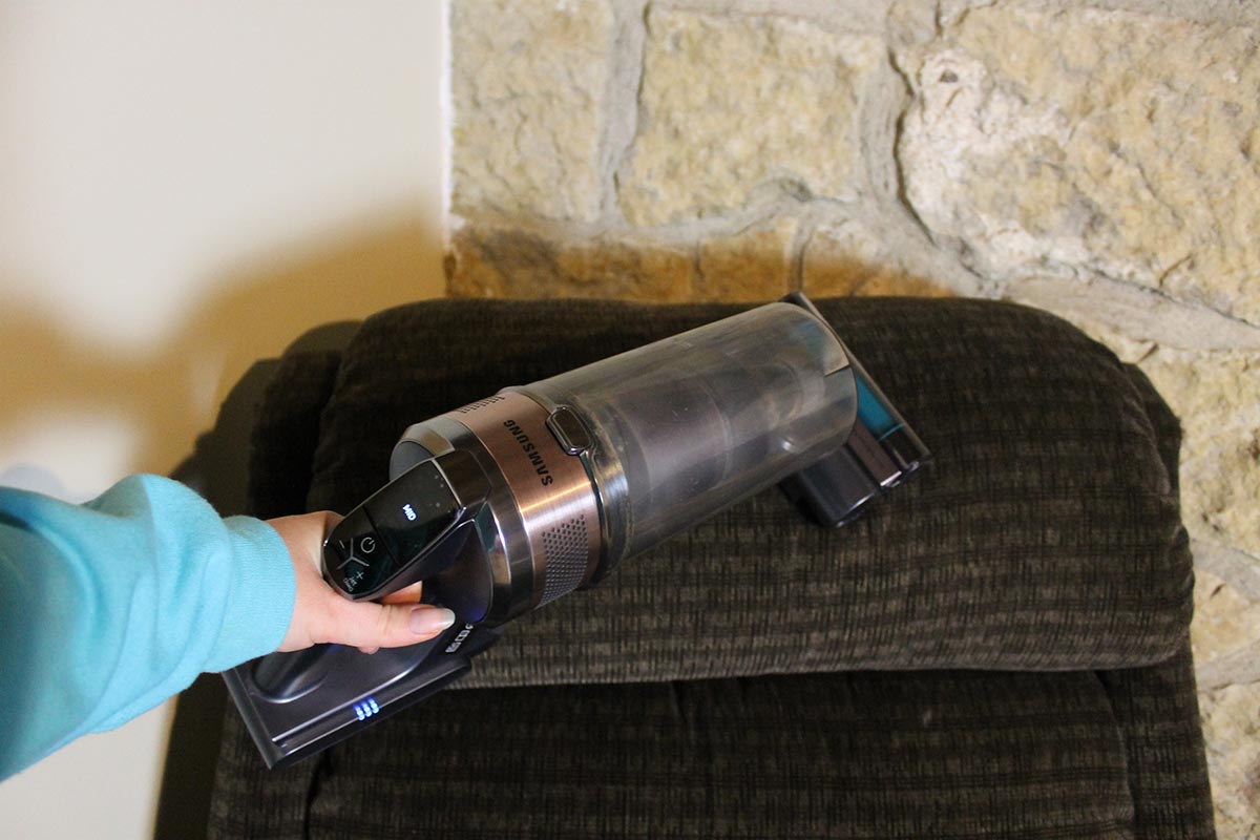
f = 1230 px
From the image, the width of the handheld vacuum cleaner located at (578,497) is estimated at 0.11 metres.
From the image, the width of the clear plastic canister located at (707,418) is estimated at 0.10 metres.
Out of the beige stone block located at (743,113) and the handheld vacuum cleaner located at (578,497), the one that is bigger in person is the handheld vacuum cleaner.
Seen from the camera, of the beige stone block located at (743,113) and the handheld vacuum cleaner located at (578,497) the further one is the beige stone block.
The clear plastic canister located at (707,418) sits 0.66 metres from the camera.
